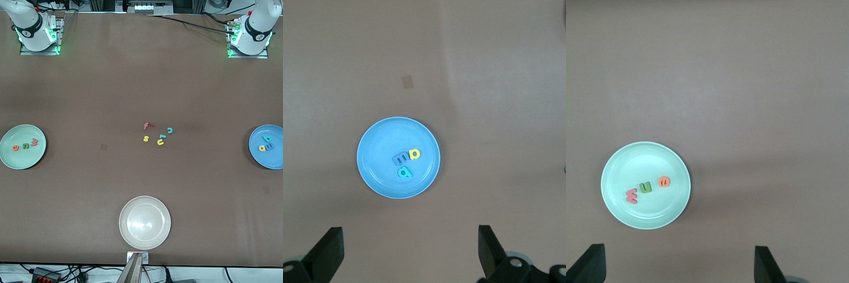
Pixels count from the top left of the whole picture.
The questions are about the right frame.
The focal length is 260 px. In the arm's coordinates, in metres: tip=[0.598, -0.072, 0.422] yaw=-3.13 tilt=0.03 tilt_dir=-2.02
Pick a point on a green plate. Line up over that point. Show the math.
Green plate: at (625, 170)
Spot straight below the gripper: (690, 168)
Gap right in the image ~ -0.147 m
Gap up in the image ~ -0.002 m
Image right, in the arm's axes = (cos(yaw), sin(yaw)) = (cos(-3.13), sin(-3.13)) = (-1.000, -0.012)
Image up, in the arm's axes = (-sin(yaw), cos(yaw)) = (0.012, -1.000)
Move = gap right * image right + gap up * image up = -0.147 * (-1.000, -0.012) + (-0.002) * (0.012, -1.000) = (0.147, 0.004) m
Target = tip + move = (0.598, -0.072) + (0.147, 0.004) = (0.745, -0.068) m
Length of the move = sqrt(0.147**2 + 0.004**2) = 0.147 m
Lined up before the move (within 0.02 m)? 0.147 >= 0.02, so no
